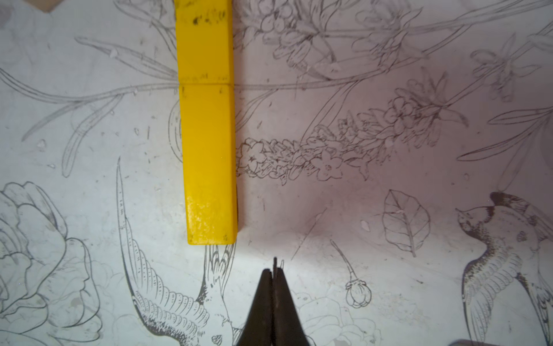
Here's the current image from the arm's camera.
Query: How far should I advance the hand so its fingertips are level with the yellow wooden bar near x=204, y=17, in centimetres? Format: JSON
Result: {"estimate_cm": 7.1}
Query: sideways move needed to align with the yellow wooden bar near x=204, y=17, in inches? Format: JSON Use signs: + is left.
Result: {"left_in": 1.6}
